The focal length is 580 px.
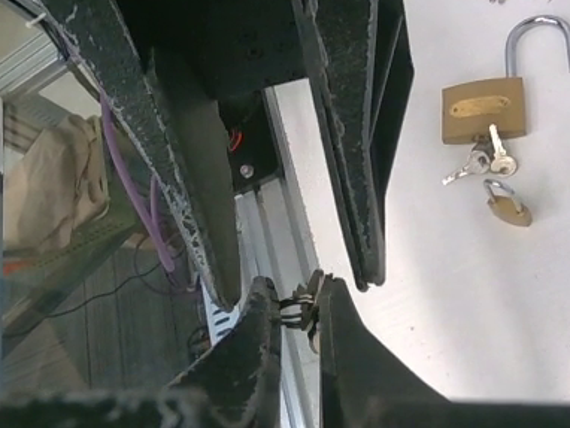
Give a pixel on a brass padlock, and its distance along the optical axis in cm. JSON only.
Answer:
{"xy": [482, 112], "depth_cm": 47.2}

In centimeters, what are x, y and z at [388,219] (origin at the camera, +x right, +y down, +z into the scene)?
(9.1, 0.5, 50.4)

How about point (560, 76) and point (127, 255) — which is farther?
point (127, 255)

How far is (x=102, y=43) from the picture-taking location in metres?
0.141

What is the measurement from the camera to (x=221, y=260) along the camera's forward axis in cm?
16.6

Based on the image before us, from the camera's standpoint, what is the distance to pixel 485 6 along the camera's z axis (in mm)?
524

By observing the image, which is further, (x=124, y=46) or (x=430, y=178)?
(x=430, y=178)

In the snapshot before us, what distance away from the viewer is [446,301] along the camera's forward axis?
455mm

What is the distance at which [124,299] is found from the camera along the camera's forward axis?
891 millimetres

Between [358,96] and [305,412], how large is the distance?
39.8 cm

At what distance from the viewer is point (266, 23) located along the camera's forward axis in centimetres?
17.4

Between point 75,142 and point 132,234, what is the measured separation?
0.637 ft

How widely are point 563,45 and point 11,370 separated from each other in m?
0.762

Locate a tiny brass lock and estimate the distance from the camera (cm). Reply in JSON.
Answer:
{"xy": [509, 208], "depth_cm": 43.0}

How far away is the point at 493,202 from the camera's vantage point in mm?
439

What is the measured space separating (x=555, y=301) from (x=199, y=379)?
396 mm

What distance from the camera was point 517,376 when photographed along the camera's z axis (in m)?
0.413

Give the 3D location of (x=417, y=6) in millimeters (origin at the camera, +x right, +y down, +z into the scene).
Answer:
(129, -202, 562)
